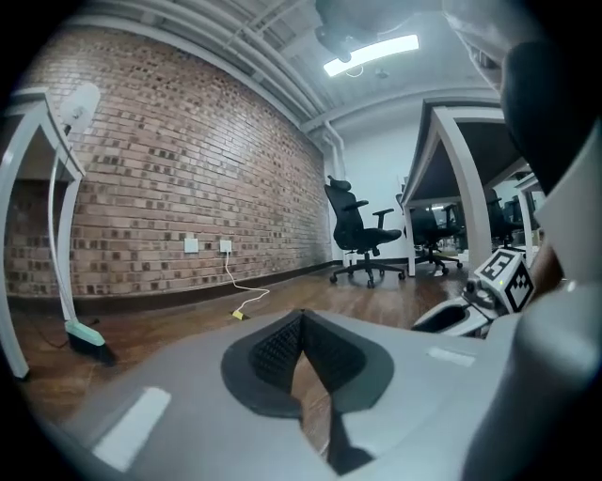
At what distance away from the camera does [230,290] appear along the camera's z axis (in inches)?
38.62

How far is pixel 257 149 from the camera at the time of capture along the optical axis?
1.32 m

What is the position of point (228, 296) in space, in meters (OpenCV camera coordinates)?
(-0.529, 0.425, 0.939)

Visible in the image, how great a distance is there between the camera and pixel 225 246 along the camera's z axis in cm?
99.5

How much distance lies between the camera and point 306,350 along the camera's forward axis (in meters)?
0.09

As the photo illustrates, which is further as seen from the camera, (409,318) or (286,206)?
(286,206)

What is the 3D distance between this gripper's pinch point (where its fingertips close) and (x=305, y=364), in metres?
0.37

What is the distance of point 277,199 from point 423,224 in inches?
66.68

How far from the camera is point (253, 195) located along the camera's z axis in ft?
4.14

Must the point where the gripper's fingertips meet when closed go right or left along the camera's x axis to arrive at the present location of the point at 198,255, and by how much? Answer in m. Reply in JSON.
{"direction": "left", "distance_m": 0.688}

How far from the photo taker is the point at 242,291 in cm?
105.4

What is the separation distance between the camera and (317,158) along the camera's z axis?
251.2cm

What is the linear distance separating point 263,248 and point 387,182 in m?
2.14

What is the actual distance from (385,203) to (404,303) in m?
1.89

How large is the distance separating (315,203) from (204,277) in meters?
1.86

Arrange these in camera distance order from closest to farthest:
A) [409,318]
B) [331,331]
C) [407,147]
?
1. [331,331]
2. [409,318]
3. [407,147]

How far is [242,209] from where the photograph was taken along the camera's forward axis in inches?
45.34

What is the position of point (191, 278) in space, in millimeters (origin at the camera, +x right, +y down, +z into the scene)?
(-701, 257, 769)

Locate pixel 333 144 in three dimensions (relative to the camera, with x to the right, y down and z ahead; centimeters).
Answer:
(62.4, -177.5, 232.8)

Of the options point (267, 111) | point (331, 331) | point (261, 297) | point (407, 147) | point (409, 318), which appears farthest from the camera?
point (407, 147)

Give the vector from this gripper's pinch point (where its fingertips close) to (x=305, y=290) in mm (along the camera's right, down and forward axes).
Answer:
(32, 350, 951)

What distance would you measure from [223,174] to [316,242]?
1.54m

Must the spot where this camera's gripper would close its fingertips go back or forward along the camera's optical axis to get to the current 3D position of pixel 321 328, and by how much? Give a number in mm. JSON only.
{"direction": "back", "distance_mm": 28}

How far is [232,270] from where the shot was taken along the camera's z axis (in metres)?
1.02

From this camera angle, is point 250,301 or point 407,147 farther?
point 407,147

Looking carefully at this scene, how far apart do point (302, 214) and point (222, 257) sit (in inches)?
47.51
